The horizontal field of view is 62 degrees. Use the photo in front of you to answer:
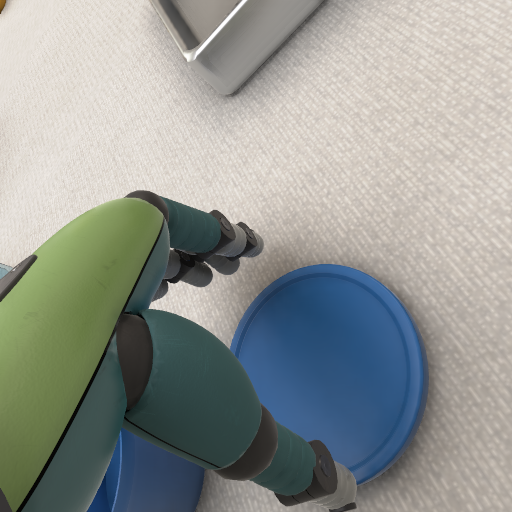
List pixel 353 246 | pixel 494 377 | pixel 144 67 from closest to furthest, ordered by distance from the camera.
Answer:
pixel 494 377 → pixel 353 246 → pixel 144 67

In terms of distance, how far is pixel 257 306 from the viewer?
235 mm

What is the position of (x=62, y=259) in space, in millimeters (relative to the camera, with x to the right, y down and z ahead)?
(-45, 1, 100)

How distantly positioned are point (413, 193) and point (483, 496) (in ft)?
0.429

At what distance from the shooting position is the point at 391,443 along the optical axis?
0.172 metres

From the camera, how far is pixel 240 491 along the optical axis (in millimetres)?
215

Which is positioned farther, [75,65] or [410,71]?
[75,65]

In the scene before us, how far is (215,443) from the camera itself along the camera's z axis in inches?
4.17

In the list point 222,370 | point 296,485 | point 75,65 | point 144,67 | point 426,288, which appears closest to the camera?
point 222,370

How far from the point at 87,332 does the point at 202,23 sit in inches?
14.37

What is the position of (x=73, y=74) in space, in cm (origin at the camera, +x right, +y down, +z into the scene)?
(-22.7, -22.6, 53.5)

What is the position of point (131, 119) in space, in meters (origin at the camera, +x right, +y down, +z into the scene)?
(-0.118, -0.130, 0.408)

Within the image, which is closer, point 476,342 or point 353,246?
point 476,342

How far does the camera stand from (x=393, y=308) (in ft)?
0.622

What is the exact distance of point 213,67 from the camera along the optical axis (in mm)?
300

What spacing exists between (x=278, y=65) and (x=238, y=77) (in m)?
0.030

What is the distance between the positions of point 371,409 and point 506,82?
163mm

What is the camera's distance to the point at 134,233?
0.116 m

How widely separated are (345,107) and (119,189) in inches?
8.47

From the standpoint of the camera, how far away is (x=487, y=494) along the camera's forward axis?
0.156m

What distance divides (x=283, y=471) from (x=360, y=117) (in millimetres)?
194

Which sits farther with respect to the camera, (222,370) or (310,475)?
(310,475)

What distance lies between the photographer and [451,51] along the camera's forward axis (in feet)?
0.738
